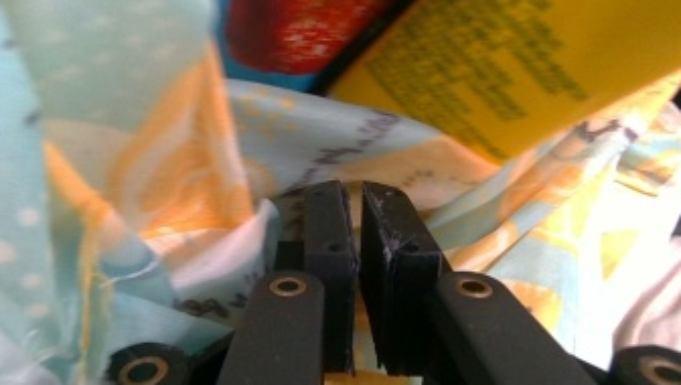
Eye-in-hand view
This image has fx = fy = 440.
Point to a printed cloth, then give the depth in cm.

x=185, y=264, 8.4 centimeters

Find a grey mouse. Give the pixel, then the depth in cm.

no grey mouse in this image

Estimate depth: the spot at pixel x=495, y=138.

roughly 9.6 centimeters

